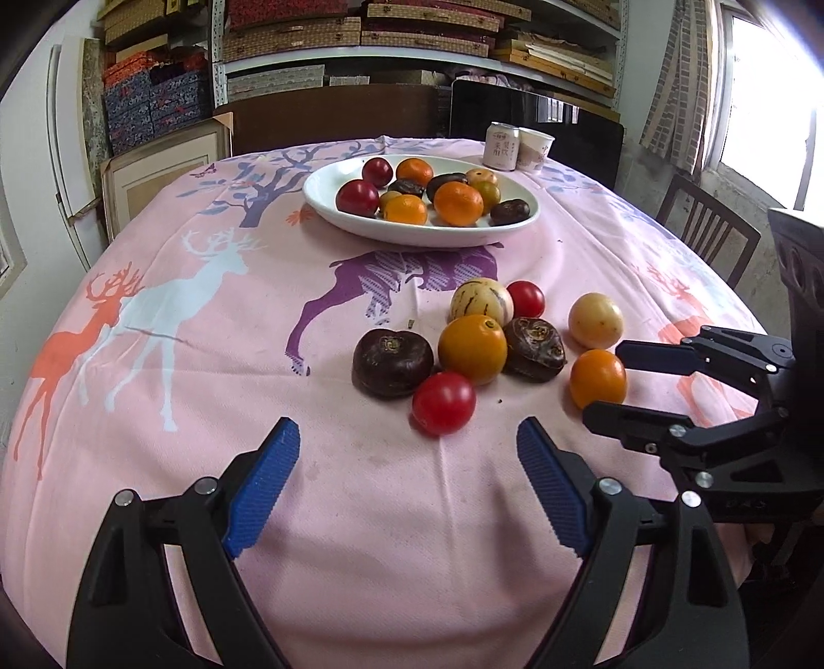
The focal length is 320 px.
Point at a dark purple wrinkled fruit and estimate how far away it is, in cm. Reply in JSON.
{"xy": [393, 362], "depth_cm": 15.6}
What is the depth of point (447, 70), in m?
1.018
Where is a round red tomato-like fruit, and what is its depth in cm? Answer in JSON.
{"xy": [443, 403], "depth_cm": 13.7}
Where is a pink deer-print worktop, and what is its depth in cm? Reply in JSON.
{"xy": [206, 361], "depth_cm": 16.7}
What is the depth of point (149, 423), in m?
0.128
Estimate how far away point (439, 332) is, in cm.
20.0
